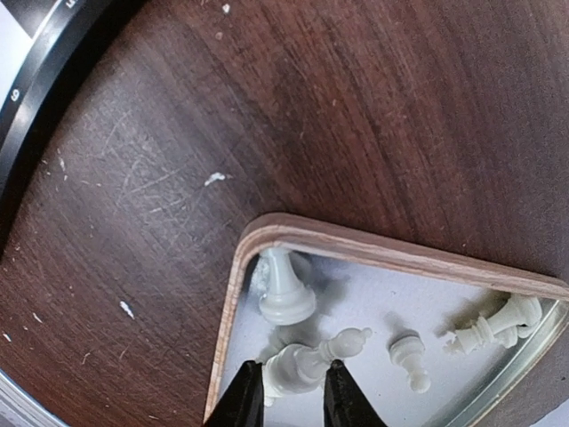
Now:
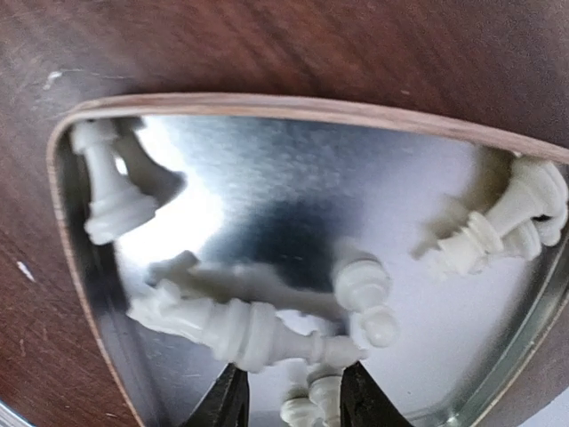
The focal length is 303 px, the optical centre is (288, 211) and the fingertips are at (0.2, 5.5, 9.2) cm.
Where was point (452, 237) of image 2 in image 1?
[464, 329]
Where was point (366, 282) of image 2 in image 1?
[414, 351]
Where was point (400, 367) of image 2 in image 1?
[405, 401]
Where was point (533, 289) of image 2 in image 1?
[505, 362]
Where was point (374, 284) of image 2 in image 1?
[417, 353]
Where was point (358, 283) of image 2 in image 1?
[409, 352]
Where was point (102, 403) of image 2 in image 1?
[151, 408]
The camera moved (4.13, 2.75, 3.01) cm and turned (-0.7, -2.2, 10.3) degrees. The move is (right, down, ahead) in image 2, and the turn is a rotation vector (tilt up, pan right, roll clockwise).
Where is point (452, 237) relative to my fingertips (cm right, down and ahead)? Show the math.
In image 1: (464, 329)
Lens distortion: too large to triangulate
Depth ≈ 7.5 cm
Right of the camera ≈ 4.5 cm
Down from the camera ≈ 0.7 cm
Offset = (right, down, depth) - fingertips = (4.5, 0.7, 7.5) - (0.2, 5.5, 9.2) = (4.3, -4.8, -1.7) cm
Between the fingers? no
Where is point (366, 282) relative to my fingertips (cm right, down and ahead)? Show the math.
In image 1: (414, 351)
Lens distortion: too large to triangulate
Depth ≈ 7.7 cm
Right of the camera ≈ 2.1 cm
Down from the camera ≈ 1.9 cm
Offset = (right, down, depth) - fingertips = (2.1, 1.9, 7.7) - (0.2, 5.5, 9.2) = (1.9, -3.6, -1.5) cm
Between the fingers? no
